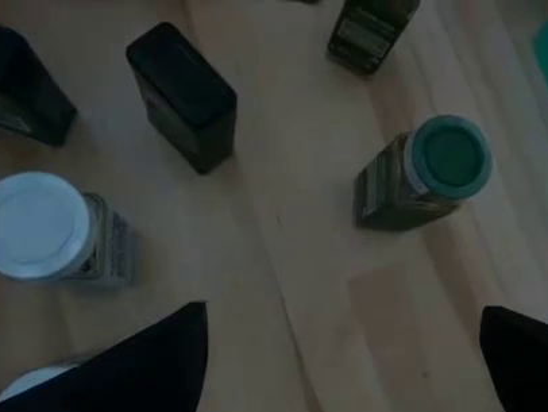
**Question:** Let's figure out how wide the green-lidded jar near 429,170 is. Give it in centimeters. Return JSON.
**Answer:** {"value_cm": 5.0}

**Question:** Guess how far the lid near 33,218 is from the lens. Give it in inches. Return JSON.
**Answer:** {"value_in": 7.0}

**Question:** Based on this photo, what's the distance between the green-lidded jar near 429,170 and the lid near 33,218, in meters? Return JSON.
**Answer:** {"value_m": 0.181}

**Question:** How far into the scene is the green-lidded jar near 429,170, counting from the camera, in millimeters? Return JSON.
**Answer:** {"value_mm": 220}

